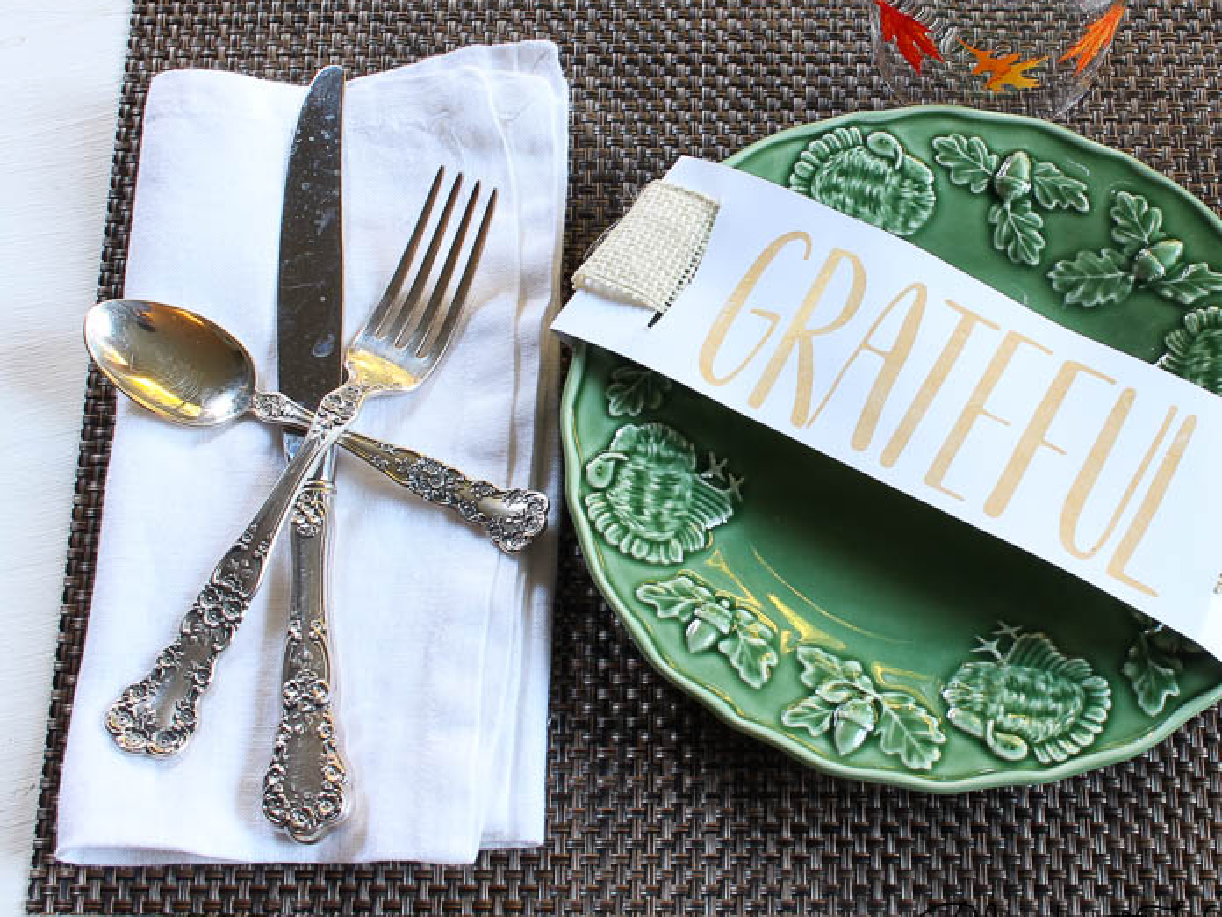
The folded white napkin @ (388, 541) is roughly 133 millimeters across.
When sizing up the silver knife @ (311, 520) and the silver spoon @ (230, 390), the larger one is the silver knife.
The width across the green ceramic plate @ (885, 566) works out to 211 millimeters.
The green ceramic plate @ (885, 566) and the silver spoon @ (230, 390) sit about 203 millimeters from each other.
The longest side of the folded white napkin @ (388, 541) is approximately 236 millimeters.
